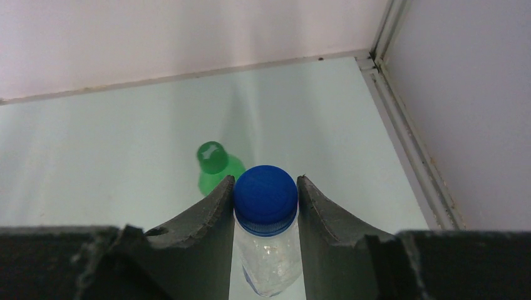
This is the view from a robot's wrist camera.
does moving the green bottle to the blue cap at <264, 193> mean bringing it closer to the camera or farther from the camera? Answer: closer
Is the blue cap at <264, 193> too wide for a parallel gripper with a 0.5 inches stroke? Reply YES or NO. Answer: YES
